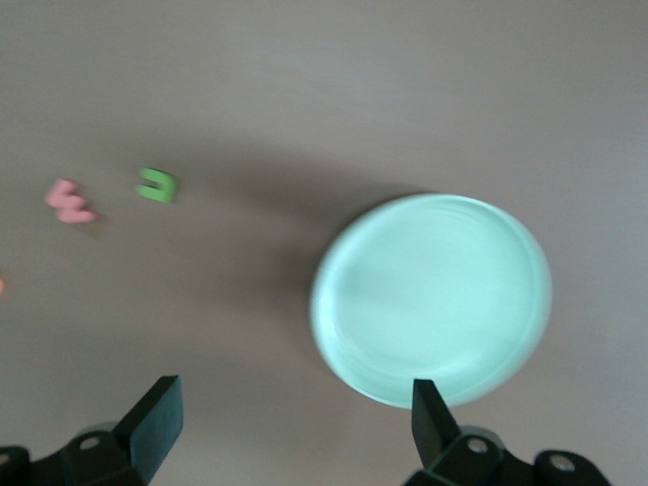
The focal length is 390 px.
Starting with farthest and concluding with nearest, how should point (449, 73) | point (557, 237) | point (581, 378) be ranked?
point (581, 378)
point (557, 237)
point (449, 73)

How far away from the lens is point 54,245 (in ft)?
1.078

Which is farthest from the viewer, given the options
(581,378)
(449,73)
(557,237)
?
(581,378)

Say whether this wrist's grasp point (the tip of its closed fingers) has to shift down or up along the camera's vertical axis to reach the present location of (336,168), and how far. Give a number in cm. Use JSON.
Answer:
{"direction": "up", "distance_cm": 12.1}

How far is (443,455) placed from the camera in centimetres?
10.3

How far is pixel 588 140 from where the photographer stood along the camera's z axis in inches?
12.54

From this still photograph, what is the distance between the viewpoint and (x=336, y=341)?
1.136 feet

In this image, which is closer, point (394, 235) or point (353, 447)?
point (394, 235)

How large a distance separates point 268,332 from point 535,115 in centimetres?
29.0

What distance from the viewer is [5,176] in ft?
1.019

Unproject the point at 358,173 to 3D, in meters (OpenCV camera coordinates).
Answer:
(0.026, -0.058, 0.320)

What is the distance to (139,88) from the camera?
11.64 inches

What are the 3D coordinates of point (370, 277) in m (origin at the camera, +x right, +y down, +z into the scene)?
(0.038, 0.029, 0.341)

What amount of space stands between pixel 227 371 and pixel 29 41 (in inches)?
12.08

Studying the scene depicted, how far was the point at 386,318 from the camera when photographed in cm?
35.3

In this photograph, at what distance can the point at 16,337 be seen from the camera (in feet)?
1.155

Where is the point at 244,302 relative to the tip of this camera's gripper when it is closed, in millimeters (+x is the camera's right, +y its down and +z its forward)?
(-62, -8, 186)

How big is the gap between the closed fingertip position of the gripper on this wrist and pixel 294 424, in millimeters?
257

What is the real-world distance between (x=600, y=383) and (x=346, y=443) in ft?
0.857

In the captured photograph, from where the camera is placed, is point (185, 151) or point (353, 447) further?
point (353, 447)

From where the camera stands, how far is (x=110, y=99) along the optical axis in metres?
0.297

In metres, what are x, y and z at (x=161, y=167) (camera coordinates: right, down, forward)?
(-0.132, -0.062, 0.313)

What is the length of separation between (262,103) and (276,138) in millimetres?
28

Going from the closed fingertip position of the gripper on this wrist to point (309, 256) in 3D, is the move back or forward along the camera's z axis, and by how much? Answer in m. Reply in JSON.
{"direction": "forward", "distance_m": 0.175}

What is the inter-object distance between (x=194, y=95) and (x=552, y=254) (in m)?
0.329

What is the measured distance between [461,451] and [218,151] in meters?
0.274

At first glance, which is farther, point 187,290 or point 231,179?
point 187,290
